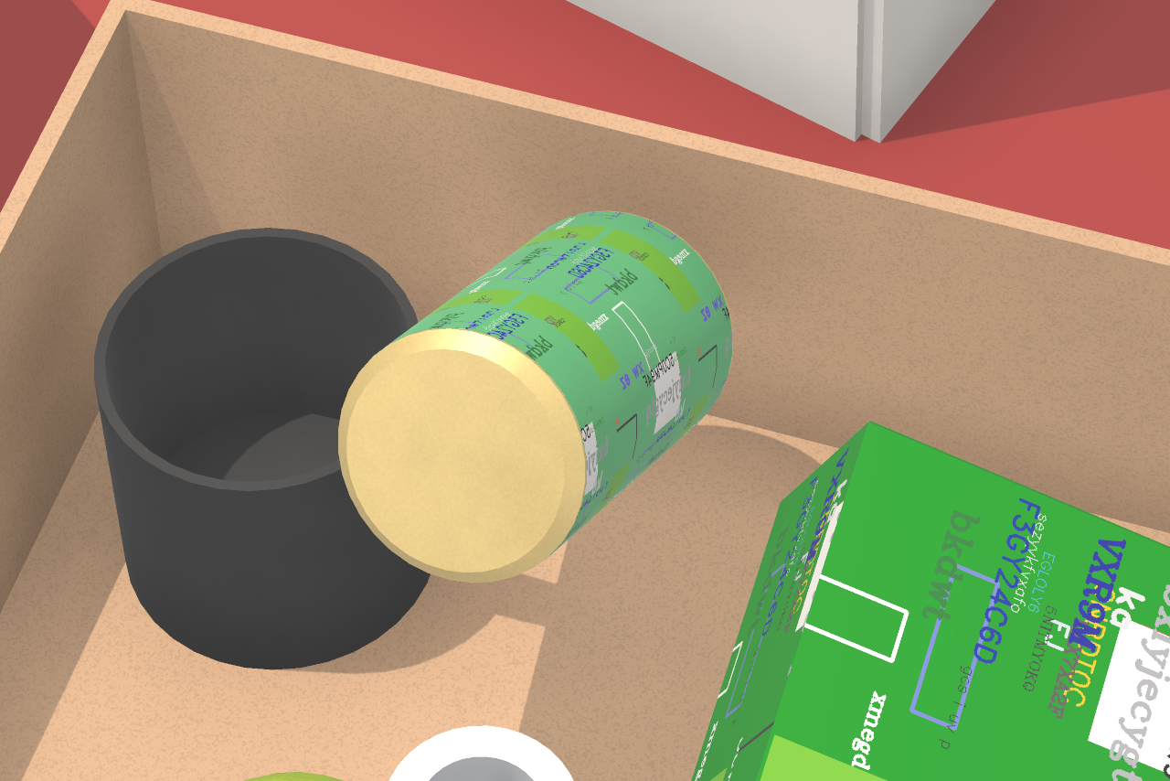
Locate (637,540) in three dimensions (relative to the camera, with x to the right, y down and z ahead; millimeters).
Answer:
(15, 42, 1446)

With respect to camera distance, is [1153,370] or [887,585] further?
[1153,370]

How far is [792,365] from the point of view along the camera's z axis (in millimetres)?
1440

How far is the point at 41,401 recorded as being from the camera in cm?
142.7

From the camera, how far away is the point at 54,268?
141.0 cm

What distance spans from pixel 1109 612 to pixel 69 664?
0.306 m

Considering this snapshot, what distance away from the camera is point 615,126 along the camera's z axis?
1.384 m

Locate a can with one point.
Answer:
[535, 396]

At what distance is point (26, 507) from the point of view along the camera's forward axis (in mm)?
1437

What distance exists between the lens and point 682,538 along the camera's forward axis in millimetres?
1447

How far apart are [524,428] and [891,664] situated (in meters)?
0.107

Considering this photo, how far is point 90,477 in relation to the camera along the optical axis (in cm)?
146.5

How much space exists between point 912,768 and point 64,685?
0.277 m

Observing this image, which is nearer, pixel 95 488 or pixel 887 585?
pixel 887 585

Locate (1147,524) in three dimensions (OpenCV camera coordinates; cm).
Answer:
(15.6, 3.7, 144.3)

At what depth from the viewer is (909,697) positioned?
1261 mm

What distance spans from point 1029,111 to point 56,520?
0.314 metres
